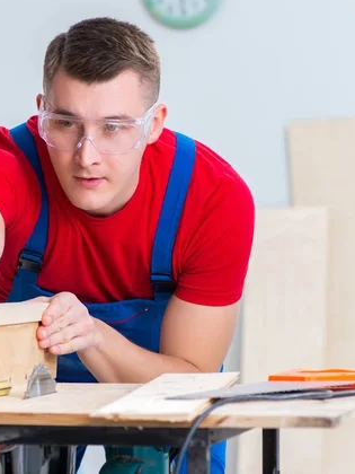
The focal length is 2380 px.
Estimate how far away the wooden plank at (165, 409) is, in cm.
226.9
